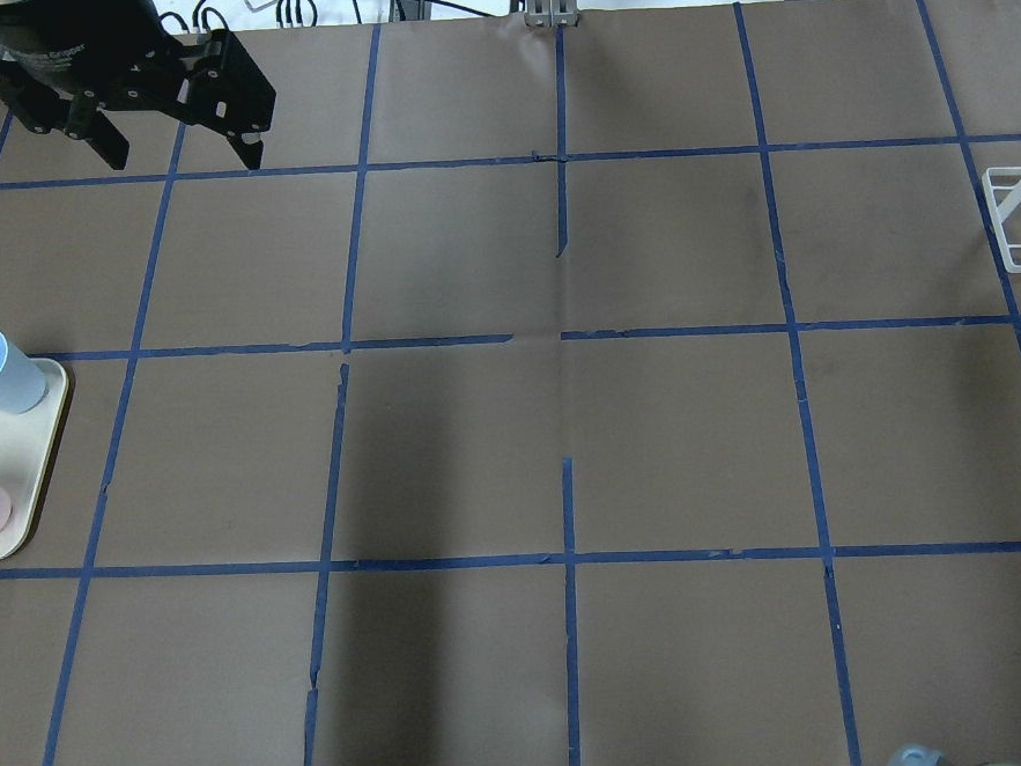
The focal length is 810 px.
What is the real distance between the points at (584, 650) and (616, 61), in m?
0.71
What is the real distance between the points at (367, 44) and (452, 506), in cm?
64.4
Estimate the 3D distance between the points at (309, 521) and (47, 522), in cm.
27.4
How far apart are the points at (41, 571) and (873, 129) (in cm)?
103.4
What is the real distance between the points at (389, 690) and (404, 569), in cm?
10.9
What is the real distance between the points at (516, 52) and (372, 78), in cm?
18.9
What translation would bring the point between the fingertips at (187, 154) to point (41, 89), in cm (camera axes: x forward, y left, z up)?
-4.9, 6.6, 2.7
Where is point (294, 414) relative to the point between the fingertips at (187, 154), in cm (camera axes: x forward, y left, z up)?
33.0, 3.3, -20.0
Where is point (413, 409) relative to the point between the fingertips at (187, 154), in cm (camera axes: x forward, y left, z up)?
32.5, -9.6, -19.3
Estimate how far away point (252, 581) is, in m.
0.80
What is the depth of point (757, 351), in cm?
86.3
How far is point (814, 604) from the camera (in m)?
0.76
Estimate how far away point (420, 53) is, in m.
1.06
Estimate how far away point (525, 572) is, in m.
0.78
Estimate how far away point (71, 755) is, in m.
0.74
